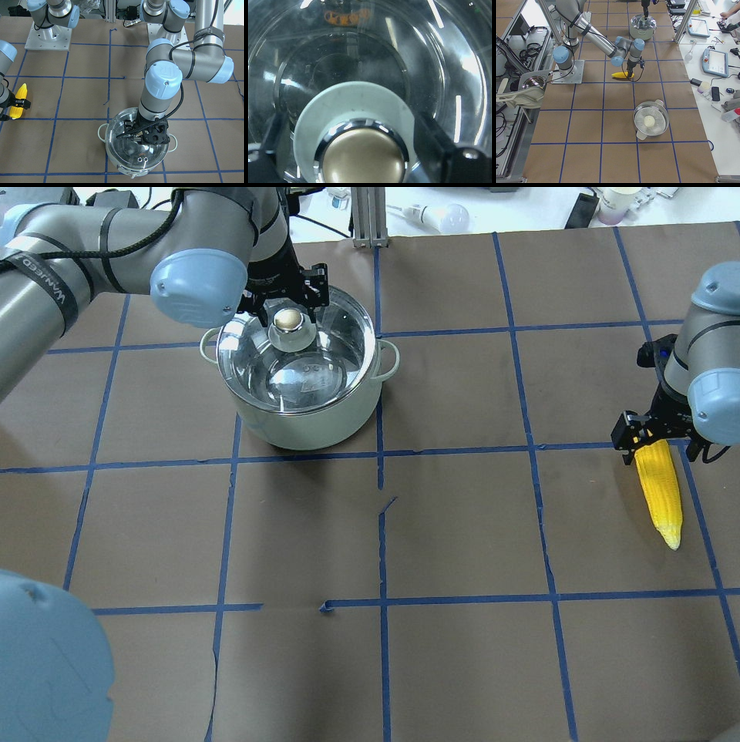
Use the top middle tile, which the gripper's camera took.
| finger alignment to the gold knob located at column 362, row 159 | right: 3 millimetres / down: 2 millimetres |
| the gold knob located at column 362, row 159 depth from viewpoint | 131 millimetres |
